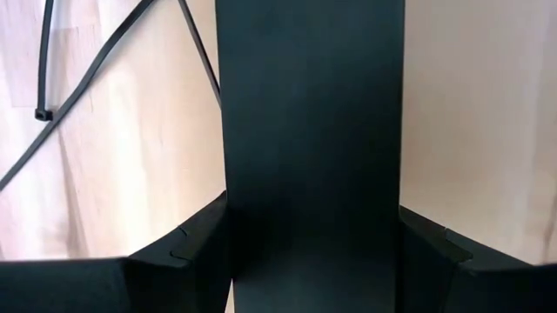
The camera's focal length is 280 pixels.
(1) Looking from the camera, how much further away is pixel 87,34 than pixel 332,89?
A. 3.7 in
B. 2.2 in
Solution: A
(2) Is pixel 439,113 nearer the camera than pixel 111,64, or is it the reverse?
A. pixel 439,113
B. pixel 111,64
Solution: A
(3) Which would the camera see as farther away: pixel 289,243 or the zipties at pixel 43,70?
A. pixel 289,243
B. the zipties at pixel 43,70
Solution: B
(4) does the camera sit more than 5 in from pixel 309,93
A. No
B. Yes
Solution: A
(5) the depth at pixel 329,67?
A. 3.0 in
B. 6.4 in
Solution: A
